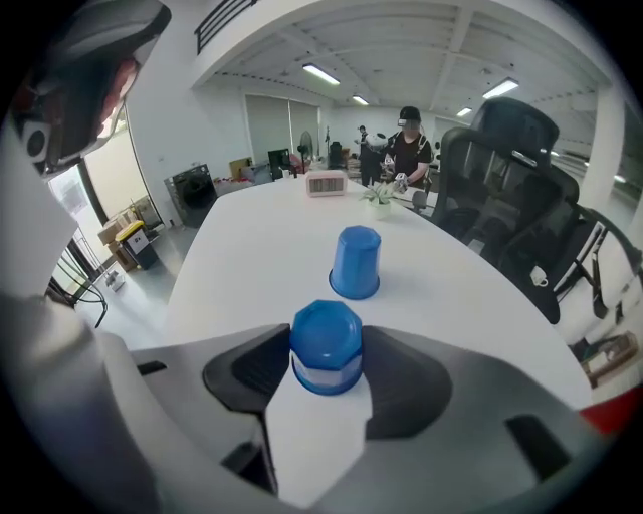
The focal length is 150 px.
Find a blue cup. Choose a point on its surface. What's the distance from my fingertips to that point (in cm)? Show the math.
Where the fingertips would meet: at (316, 323), depth ≈ 10.7 cm
Blue cup: at (354, 279), depth ≈ 17.3 cm
Ahead = object depth - fingertip depth = 17.3 - 10.7 = 6.6 cm
Right of the fingertips ≈ 4.0 cm
Down from the fingertips ≈ -2.1 cm
Straight-line distance = √(ahead² + right² + down²) = √(6.6² + 4.0² + (-2.1)²) = 8.0 cm
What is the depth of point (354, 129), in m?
4.602
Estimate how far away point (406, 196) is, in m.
1.296
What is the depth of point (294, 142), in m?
4.155
